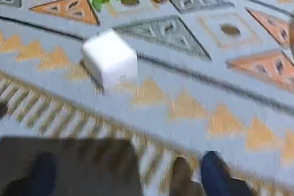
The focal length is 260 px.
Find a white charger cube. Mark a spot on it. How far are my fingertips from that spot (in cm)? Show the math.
Where the fingertips would meet: at (127, 159), depth ≈ 12.9 cm
White charger cube: at (110, 61), depth ≈ 16.2 cm
Forward = object depth − fingertip depth = 16.2 − 12.9 = 3.3 cm
Right of the fingertips ≈ -1.0 cm
Down from the fingertips ≈ -5.3 cm
Straight-line distance = √(forward² + right² + down²) = √(3.3² + (-1.0)² + (-5.3)²) = 6.3 cm
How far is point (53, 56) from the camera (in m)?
0.204
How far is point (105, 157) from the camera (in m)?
0.150
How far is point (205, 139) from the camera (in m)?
0.152
